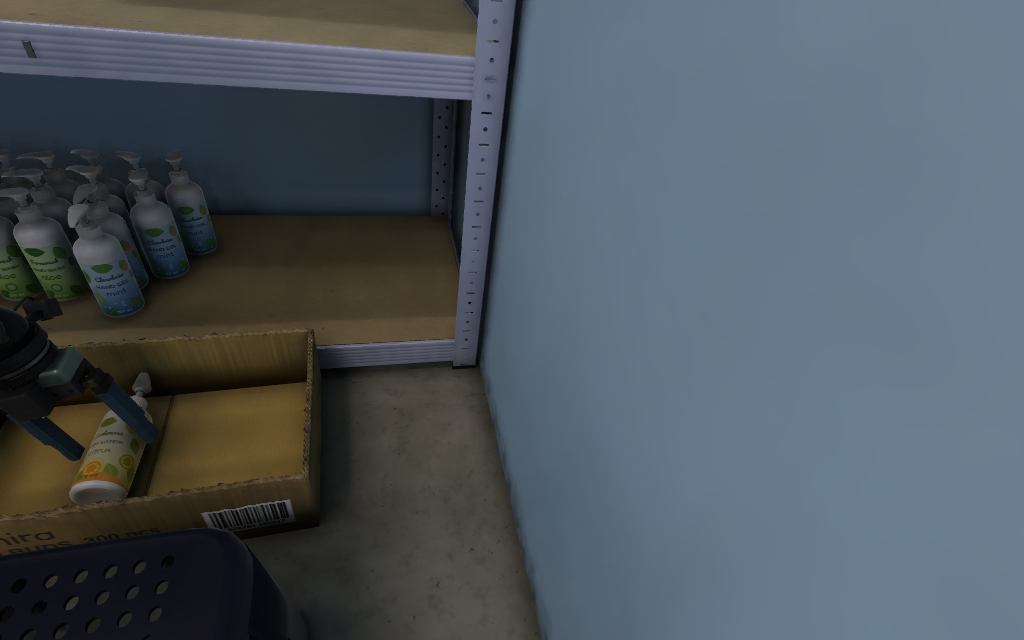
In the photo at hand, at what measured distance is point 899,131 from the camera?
0.155m

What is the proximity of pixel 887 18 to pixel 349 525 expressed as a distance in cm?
67.1

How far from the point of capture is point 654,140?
0.959 feet

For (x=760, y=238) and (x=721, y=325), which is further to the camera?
(x=721, y=325)

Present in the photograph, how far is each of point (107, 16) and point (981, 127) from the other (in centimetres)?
68.2

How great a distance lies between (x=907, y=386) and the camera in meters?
0.156

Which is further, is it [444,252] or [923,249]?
[444,252]

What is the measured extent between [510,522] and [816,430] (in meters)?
0.538

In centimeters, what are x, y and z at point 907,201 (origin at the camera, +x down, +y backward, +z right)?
(-3.5, -15.4, 11.8)

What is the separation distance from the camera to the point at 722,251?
23.8 centimetres

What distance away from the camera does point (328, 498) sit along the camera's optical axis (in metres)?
0.662

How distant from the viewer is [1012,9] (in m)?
0.126

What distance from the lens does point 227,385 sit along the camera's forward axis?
2.493ft

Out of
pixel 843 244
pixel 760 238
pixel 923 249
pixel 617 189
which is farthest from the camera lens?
pixel 617 189

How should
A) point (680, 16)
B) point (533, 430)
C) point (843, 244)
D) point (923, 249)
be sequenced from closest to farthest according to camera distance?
1. point (923, 249)
2. point (843, 244)
3. point (680, 16)
4. point (533, 430)

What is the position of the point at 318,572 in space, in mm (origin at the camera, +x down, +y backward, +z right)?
(290, -593, -222)

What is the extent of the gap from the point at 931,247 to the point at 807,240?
1.77 inches

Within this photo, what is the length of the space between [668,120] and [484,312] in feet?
1.830

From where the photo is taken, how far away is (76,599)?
54.3 centimetres

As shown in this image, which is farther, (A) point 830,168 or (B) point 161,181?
(B) point 161,181

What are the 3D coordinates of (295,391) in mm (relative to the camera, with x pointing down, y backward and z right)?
(108, -776, -326)

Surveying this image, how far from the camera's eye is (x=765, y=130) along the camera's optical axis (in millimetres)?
209

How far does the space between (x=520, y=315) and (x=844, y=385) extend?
0.433 m
